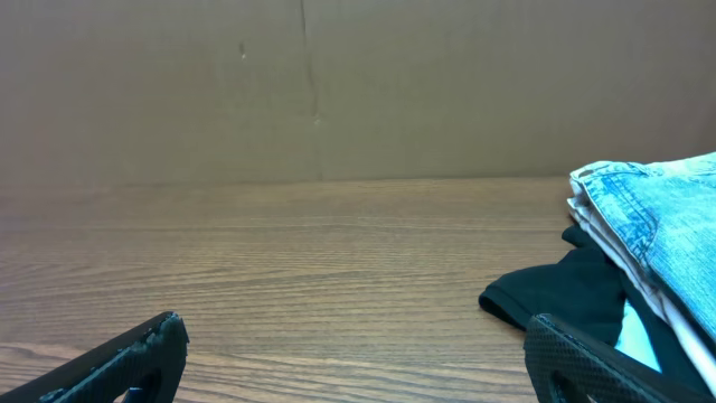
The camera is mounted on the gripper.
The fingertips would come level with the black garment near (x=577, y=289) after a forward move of 20.0 cm.
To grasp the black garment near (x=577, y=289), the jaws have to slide right.
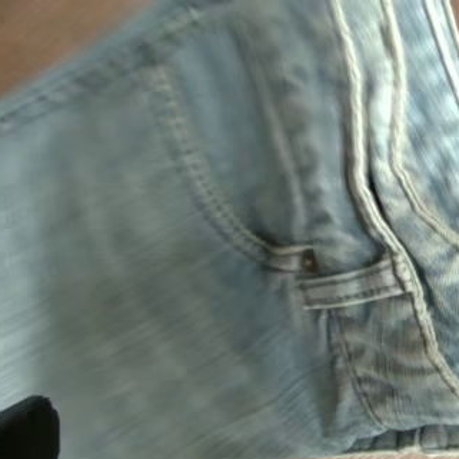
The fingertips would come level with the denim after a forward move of 16.1 cm.
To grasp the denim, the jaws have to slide left.
